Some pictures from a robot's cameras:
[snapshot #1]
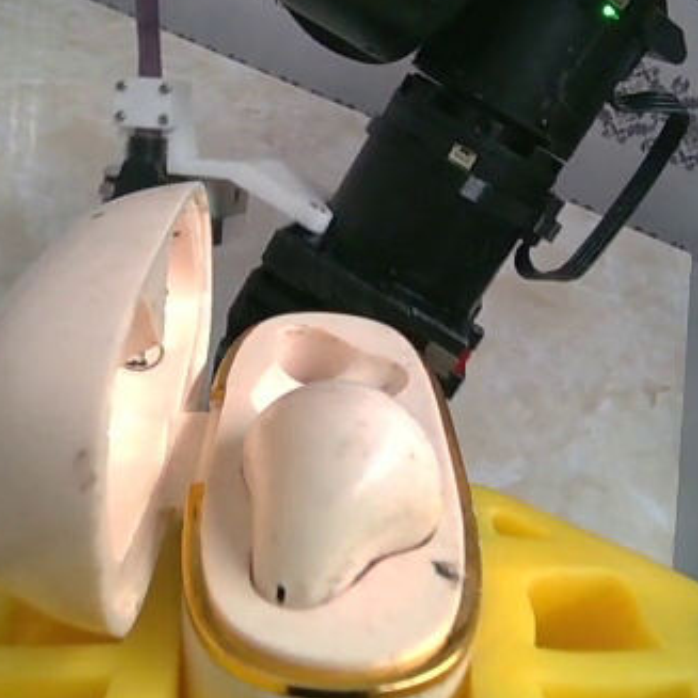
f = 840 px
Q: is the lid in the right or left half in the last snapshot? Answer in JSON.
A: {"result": "left"}
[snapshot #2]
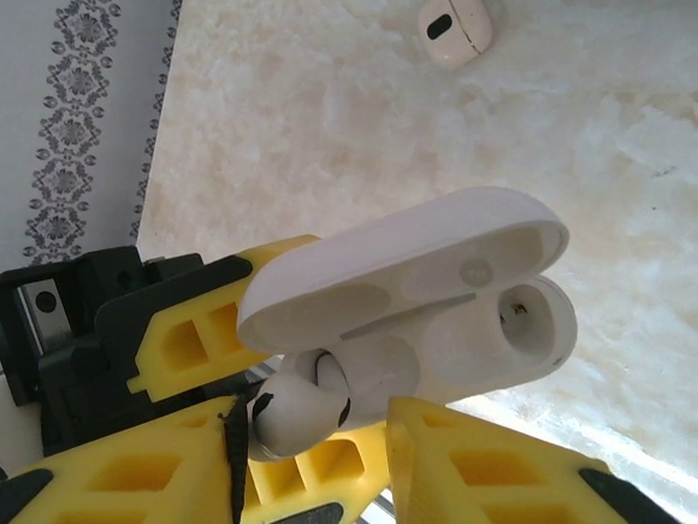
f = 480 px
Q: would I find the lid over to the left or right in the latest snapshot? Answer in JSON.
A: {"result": "right"}
